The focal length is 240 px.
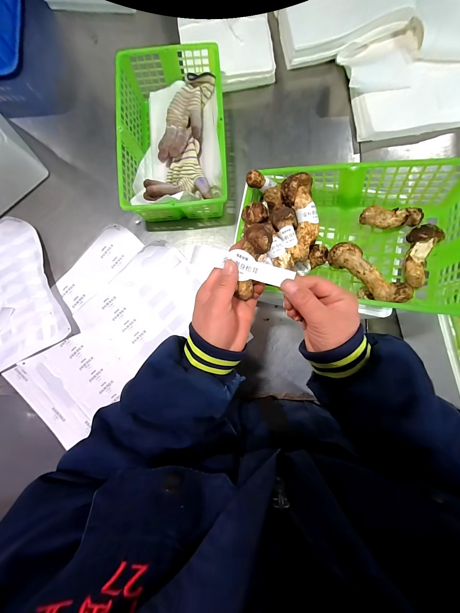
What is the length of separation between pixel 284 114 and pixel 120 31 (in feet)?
1.639

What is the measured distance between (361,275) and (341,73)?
560mm

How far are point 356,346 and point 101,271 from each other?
1.870 ft

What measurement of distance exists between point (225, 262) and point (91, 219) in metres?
0.497

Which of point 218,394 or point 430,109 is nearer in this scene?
point 218,394

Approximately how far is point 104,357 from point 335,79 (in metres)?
0.880

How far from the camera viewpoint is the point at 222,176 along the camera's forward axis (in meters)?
0.480

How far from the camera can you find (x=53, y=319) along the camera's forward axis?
0.564 metres

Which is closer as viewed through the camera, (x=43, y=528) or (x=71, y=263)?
(x=43, y=528)

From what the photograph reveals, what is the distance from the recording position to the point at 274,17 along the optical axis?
595 mm

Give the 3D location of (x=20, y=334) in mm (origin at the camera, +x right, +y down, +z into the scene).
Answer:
(-507, 68, 578)

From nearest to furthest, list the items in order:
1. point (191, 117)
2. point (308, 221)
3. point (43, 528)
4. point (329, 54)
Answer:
point (43, 528) < point (308, 221) < point (191, 117) < point (329, 54)

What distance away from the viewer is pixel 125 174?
19.87 inches

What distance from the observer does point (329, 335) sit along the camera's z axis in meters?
0.237

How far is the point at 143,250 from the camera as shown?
54.5 cm

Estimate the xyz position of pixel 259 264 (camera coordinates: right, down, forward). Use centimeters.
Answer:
(3.2, -4.6, 26.1)

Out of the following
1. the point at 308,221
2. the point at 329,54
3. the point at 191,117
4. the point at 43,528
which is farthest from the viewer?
the point at 329,54

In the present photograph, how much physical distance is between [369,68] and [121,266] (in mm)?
734

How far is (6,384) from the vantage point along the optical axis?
1.947 ft

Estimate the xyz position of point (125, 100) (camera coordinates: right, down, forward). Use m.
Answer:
(-0.228, -0.451, 0.525)

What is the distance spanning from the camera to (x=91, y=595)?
4.83 inches

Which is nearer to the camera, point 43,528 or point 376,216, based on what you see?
point 43,528

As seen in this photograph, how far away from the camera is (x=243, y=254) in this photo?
0.257 metres
